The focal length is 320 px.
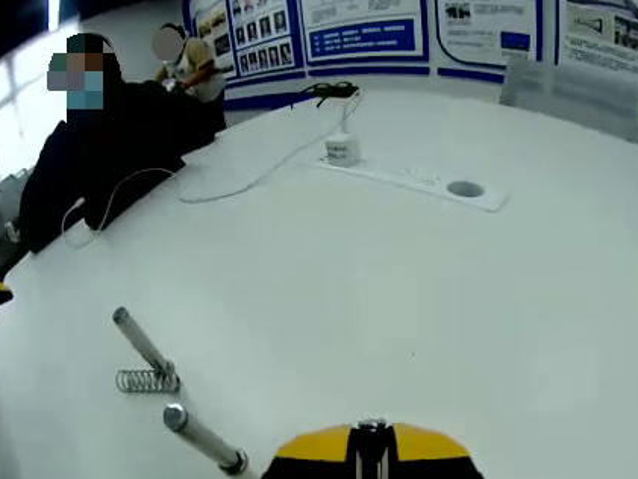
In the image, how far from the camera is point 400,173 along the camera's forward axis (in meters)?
0.378

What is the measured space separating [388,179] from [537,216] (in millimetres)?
174

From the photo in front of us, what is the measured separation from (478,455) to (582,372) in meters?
0.086

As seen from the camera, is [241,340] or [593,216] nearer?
[241,340]

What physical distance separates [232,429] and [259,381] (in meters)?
0.035

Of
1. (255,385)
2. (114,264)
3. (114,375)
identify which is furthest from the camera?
(114,264)

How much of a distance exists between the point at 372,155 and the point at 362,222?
0.182 metres

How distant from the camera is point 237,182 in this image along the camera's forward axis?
44.6cm

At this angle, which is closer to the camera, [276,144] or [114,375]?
[114,375]

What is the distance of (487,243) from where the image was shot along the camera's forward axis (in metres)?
0.242

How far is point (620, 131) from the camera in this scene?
504 mm

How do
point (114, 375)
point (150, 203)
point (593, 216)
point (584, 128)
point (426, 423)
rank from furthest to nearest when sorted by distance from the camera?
point (584, 128) → point (150, 203) → point (593, 216) → point (114, 375) → point (426, 423)

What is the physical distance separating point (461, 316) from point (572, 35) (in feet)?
6.410

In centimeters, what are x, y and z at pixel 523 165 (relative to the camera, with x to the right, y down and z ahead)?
(27.6, -11.1, 36.8)

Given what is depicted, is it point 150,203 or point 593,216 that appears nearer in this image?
point 593,216

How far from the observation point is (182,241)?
337mm

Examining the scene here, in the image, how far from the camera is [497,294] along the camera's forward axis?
0.194 m

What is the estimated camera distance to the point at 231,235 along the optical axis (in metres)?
0.324

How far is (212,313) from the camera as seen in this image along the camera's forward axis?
9.10 inches

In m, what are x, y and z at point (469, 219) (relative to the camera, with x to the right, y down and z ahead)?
(0.139, -0.022, 0.276)

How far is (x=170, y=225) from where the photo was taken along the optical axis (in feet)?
1.252

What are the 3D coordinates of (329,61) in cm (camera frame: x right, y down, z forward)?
(3.0, -153.5, 244.2)

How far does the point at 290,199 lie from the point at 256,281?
14.0 centimetres
